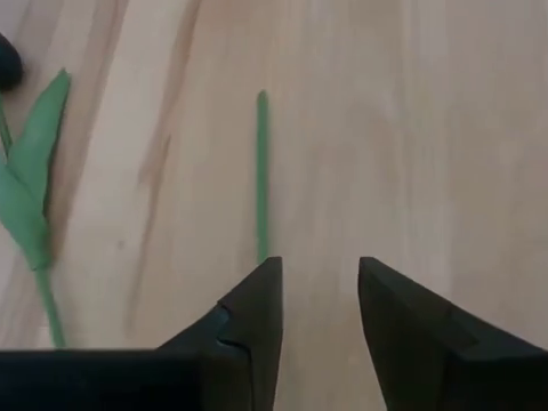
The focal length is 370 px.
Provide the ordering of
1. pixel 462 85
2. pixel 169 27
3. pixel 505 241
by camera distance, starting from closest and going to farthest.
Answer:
1. pixel 505 241
2. pixel 462 85
3. pixel 169 27

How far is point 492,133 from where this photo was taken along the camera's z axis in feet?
0.559

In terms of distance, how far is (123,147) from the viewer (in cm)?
20.6

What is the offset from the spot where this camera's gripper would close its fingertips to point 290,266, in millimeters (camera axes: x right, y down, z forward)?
(-7, 9, 61)

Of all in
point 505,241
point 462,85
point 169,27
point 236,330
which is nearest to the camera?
point 236,330

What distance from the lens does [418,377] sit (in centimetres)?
6.7

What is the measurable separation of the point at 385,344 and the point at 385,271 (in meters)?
0.019

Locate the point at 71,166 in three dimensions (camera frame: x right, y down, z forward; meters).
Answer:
(-0.112, -0.022, 0.208)

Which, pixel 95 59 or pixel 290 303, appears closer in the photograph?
pixel 290 303

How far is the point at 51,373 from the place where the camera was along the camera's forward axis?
0.035 m

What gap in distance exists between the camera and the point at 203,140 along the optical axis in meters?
0.198

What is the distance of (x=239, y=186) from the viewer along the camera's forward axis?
0.611 ft

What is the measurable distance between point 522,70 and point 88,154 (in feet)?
0.759

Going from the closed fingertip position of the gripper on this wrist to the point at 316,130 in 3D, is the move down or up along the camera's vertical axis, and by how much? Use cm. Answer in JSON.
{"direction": "up", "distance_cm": 5.7}

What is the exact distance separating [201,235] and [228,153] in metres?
0.045

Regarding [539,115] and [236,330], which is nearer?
[236,330]

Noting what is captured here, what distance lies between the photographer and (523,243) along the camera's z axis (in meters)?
0.154

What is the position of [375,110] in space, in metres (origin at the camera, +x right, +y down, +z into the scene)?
(0.051, -0.048, 0.185)

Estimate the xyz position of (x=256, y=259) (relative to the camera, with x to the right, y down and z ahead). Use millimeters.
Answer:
(-8, 25, 174)

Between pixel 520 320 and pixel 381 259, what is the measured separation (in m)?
0.060

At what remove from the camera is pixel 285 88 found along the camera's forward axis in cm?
19.8

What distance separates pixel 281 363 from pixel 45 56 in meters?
0.233

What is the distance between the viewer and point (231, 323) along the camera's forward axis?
0.065 meters

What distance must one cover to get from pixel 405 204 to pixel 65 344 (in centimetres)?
17.4

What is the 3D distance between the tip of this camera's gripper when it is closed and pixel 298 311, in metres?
0.062

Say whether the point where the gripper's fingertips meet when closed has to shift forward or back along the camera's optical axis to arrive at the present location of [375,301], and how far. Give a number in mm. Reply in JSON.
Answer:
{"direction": "back", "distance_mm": 20}
